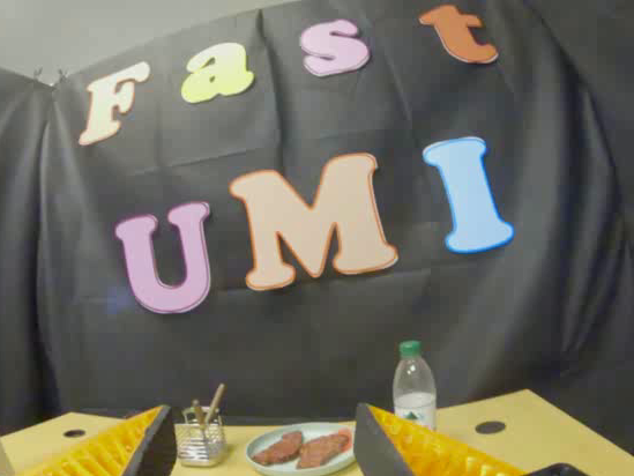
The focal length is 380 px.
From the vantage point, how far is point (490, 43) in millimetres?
923

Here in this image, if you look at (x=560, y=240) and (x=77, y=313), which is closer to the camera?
(x=560, y=240)

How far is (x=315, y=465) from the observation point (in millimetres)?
489

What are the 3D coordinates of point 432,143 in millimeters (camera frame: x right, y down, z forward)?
(295, -274, 902)

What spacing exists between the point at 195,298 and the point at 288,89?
704 mm

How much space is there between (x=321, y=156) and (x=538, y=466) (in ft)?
2.902

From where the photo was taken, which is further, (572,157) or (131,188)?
(131,188)

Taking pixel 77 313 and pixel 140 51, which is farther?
pixel 140 51

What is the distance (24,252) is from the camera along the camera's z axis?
963 millimetres

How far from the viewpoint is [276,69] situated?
100.8cm

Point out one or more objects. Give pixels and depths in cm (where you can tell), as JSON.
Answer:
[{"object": "small clear glass holder", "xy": [202, 443]}, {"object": "light plate", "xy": [260, 463], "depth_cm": 50.6}, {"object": "clear plastic water bottle", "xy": [415, 389]}]

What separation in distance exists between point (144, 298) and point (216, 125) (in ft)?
1.952

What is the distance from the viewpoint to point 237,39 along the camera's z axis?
1.050 metres

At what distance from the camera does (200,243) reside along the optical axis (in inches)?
37.43

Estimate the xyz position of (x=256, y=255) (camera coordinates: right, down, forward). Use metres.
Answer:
(-0.147, 0.050, 0.921)

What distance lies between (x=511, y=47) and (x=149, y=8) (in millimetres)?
1268

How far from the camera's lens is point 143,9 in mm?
1081

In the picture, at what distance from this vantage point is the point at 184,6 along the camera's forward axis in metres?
1.089
